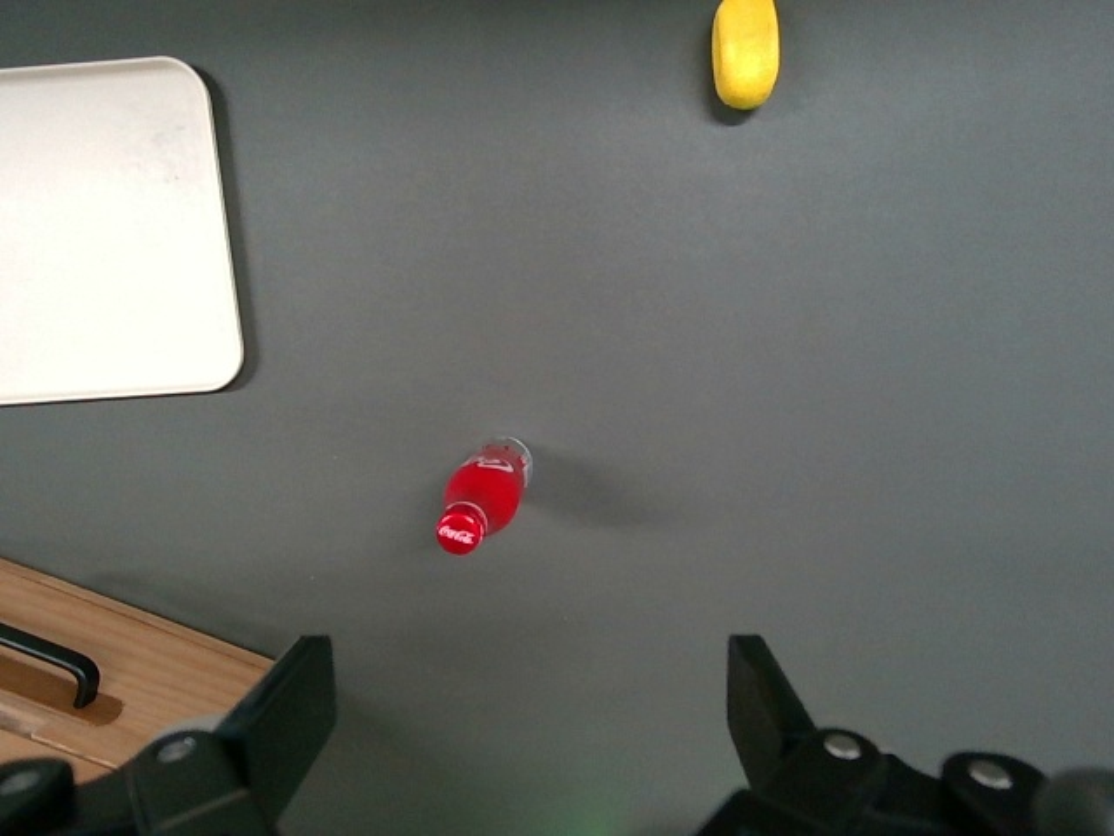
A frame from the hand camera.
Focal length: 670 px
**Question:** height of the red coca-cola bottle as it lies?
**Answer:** 18.9 centimeters

